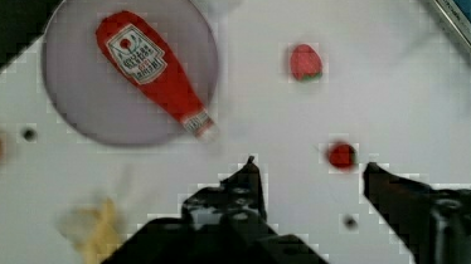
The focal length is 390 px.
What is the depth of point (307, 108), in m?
0.554
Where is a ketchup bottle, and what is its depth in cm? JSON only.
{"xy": [153, 76], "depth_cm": 51.1}
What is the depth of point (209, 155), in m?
0.552
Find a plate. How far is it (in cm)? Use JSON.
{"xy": [79, 97], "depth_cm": 54.4}
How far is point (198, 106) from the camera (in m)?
0.525
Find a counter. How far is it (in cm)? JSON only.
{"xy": [268, 107], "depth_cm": 55.2}
